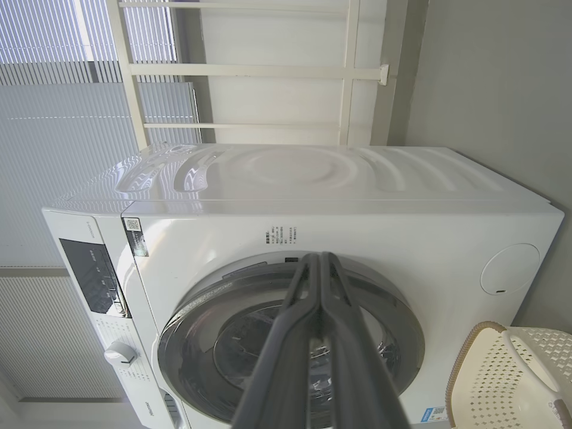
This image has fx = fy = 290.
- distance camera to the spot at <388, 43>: 95.2 cm.
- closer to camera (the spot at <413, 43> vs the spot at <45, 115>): The spot at <413, 43>.
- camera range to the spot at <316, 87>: 103.7 cm.
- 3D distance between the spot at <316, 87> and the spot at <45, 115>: 102.0 cm.
